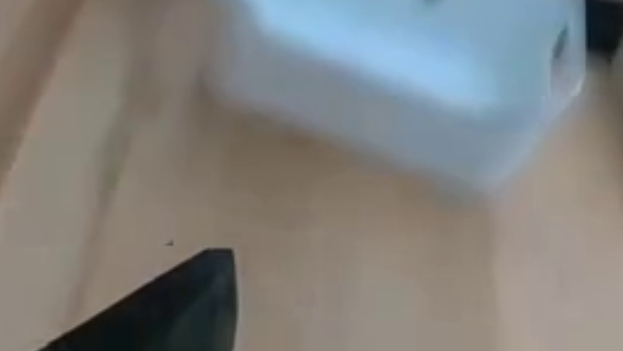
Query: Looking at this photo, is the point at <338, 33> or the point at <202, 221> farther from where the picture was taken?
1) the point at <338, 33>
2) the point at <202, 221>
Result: 1) the point at <338, 33>
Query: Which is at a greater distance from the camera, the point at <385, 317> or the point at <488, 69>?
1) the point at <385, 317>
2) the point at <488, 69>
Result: 2) the point at <488, 69>
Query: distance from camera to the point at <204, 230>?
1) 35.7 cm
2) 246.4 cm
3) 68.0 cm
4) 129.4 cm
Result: 1) 35.7 cm
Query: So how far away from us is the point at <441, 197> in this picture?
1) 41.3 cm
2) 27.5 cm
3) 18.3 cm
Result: 1) 41.3 cm
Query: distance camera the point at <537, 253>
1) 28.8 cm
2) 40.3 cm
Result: 2) 40.3 cm
